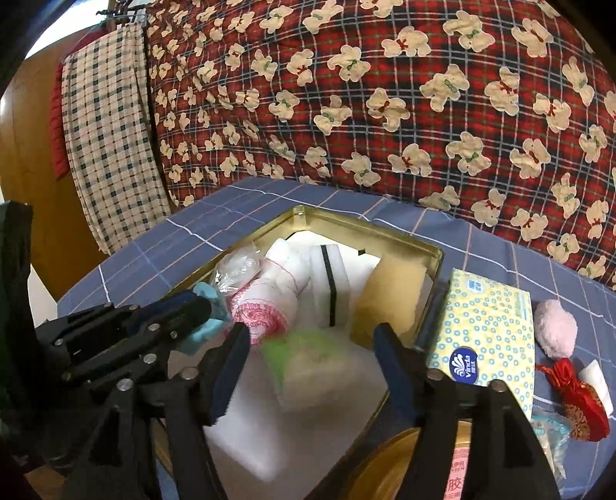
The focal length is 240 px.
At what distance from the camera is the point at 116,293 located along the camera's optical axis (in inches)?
10.56

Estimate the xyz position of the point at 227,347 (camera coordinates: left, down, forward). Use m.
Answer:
(0.036, 0.035, 0.092)

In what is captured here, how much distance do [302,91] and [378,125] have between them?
159 mm

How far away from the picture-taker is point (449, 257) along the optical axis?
285mm

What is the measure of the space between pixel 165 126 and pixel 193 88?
0.726 ft

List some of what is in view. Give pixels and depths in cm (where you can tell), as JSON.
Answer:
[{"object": "green tissue pack", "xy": [308, 358]}, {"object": "gold tin", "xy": [385, 231], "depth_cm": 25.7}]

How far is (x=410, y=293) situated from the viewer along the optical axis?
0.527ft

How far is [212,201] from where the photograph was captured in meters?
0.48

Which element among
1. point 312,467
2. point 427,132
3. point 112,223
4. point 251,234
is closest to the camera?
point 312,467

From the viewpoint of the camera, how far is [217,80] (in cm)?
41.5

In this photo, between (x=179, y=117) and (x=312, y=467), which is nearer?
(x=312, y=467)

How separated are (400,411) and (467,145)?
37.3 cm

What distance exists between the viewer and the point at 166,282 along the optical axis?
0.929 feet

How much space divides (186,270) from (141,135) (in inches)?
29.97

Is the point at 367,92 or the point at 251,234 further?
the point at 367,92

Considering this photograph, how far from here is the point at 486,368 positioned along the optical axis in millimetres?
112

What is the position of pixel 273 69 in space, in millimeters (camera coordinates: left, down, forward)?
(75, -388, 346)

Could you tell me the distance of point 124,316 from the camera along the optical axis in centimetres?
12.0
